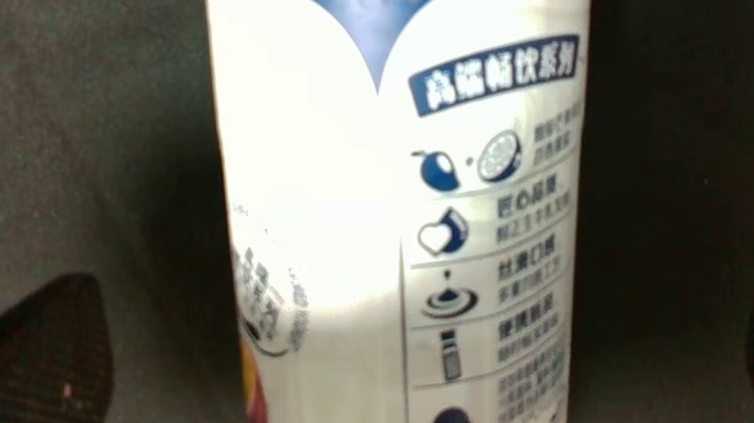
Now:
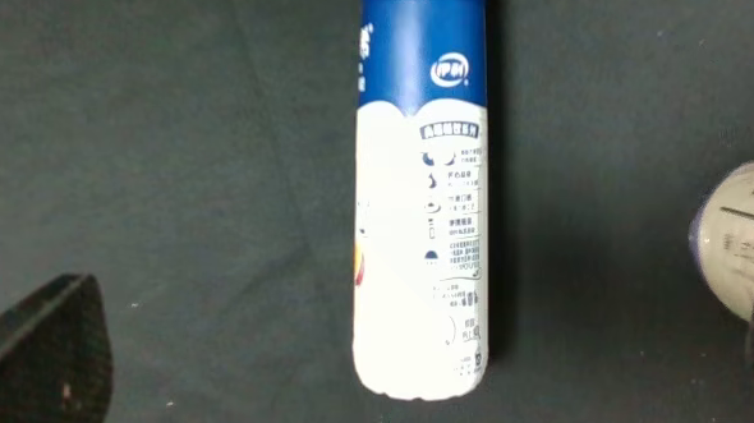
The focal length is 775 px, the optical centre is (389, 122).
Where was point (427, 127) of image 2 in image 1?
[435, 74]
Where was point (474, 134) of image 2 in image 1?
[570, 68]
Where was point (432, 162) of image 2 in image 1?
[452, 181]
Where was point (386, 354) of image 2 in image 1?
out of view
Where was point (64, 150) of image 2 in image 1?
out of view
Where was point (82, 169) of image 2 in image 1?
out of view
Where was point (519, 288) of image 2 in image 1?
[598, 313]
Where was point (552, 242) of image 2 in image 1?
[673, 223]
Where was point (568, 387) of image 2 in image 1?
out of view
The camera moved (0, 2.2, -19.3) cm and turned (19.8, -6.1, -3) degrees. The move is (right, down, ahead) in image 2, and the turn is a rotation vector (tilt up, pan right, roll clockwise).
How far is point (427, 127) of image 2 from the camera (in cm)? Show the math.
Match in image 1: (435, 74)
Lens distortion: small
Without the rotation = (435, 74) rotated by (-19.8, 6.1, 3) degrees = (518, 354)
Disparity in y = 354 - 127 = 227 px
Pixels from centre = 354 - 122 = 232 px
Depth = (focal length * move down - pixels from centre * move ahead) / disparity = (775 * 2.2 - 232 * (-19.3)) / 227 = (1705 - (-4477.6)) / 227 = 6182.6 / 227 = 27.2 cm
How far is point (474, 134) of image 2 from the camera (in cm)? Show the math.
Match in image 1: (570, 68)
Lens distortion: small
Without the rotation = (570, 68) rotated by (-19.8, 6.1, 3) degrees = (665, 357)
Disparity in y = 357 - 134 = 223 px
Pixels from centre = 357 - 122 = 235 px
Depth = (focal length * move down - pixels from centre * move ahead) / disparity = (775 * 2.2 - 235 * (-19.3)) / 223 = (1705 - (-4535.5)) / 223 = 6240.5 / 223 = 28.0 cm
